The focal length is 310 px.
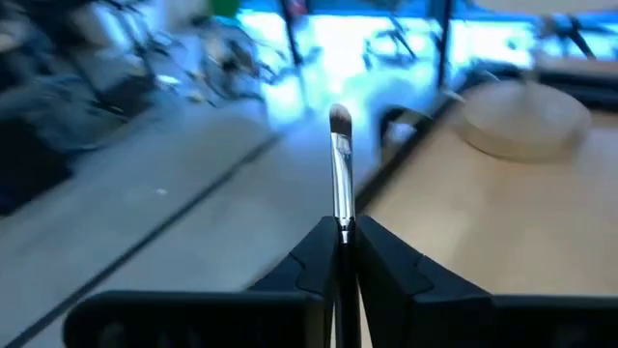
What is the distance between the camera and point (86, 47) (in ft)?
11.81

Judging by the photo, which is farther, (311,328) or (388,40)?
(388,40)

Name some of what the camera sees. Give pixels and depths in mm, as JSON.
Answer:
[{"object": "thin makeup brush", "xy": [340, 165], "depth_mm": 111}, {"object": "ferrule", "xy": [342, 224], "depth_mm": 100}]

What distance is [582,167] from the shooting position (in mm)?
363

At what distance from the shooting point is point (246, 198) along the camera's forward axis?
172.4 centimetres

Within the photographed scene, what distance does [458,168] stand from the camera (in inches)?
15.62

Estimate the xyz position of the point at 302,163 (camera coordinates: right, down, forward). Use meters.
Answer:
(-0.055, -0.079, 1.880)

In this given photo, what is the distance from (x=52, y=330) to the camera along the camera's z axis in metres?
1.30

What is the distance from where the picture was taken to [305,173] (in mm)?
1811

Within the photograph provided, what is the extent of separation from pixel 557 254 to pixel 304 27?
399.4 centimetres

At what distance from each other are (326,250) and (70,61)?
336.3cm

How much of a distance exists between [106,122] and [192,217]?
1.69 metres

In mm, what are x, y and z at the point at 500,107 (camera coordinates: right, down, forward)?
(259, -95, 425)

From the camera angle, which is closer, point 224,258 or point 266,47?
point 224,258

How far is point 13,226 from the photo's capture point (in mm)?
1868

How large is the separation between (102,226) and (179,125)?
1046 mm

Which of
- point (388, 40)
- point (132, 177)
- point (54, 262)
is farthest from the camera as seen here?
point (388, 40)

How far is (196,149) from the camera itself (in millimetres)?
2196
